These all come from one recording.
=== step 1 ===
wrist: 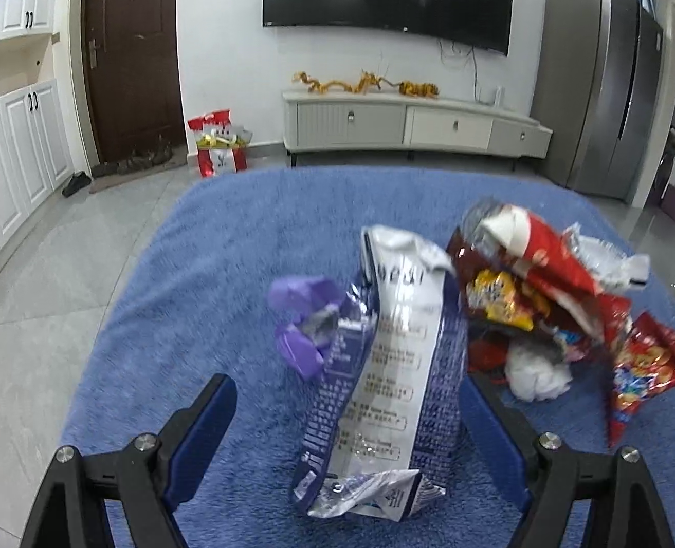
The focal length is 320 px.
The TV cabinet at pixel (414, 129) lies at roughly 159.5 centimeters from the camera.
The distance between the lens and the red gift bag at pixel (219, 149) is 151.1 centimeters.
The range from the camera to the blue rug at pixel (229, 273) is 24.1 centimeters.
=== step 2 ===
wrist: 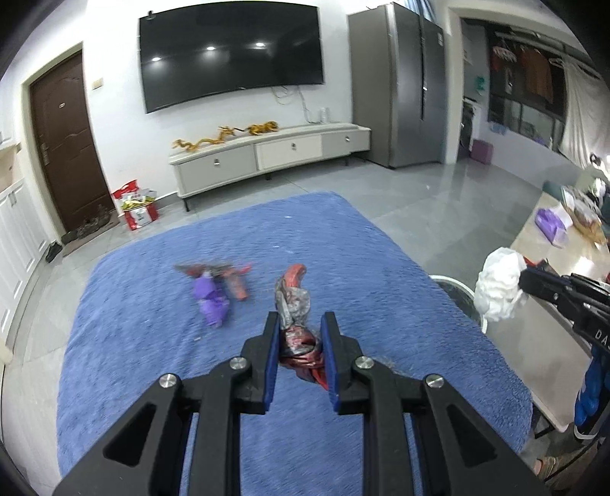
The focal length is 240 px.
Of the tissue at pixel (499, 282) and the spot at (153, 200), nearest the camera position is the tissue at pixel (499, 282).
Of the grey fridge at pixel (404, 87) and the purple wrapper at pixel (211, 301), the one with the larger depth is the grey fridge.
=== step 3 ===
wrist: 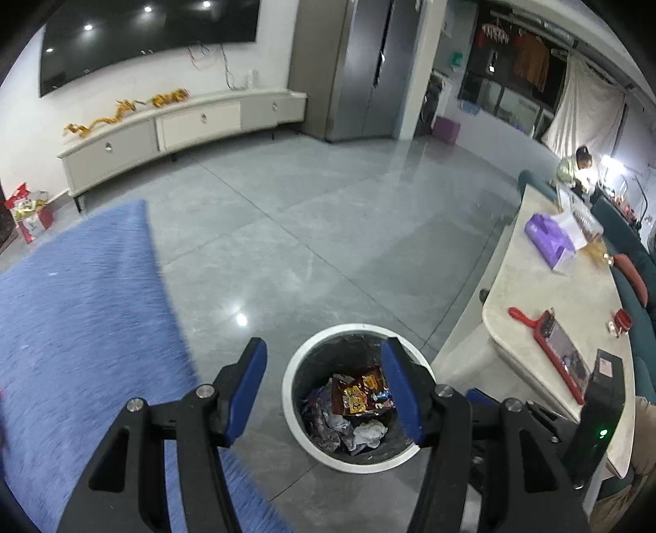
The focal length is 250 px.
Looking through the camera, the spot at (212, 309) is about 69.3 centimeters away.
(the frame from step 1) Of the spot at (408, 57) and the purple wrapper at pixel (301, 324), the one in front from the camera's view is the purple wrapper at pixel (301, 324).
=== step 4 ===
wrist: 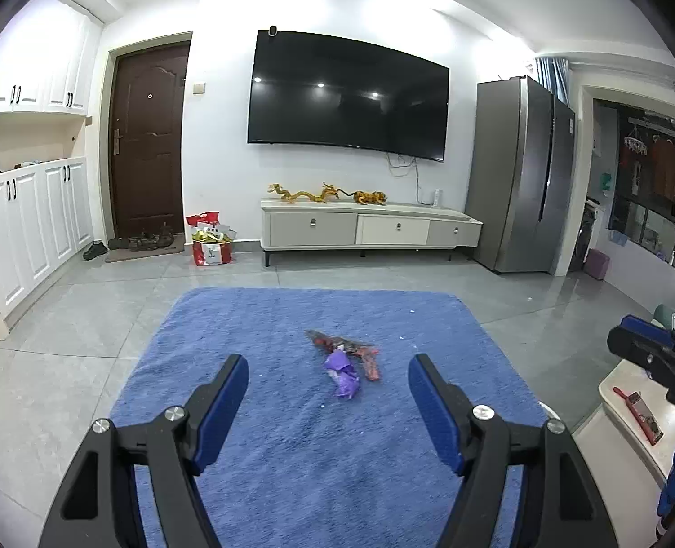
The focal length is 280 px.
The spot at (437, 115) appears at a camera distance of 189.0 centimeters.
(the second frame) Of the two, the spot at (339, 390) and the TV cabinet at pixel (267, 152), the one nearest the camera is the spot at (339, 390).
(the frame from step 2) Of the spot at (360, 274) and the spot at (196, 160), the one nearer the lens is the spot at (360, 274).
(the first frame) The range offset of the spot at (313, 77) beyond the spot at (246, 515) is 144.4 centimeters.
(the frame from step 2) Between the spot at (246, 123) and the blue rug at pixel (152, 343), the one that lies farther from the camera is the spot at (246, 123).
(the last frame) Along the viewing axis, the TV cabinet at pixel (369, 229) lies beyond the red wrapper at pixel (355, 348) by 153.3 centimeters.
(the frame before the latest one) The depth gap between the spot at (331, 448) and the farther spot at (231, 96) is 86.4 centimeters.
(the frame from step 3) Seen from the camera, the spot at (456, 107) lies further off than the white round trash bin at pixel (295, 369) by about 227.5 centimeters.
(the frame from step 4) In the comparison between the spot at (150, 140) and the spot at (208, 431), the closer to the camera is the spot at (208, 431).
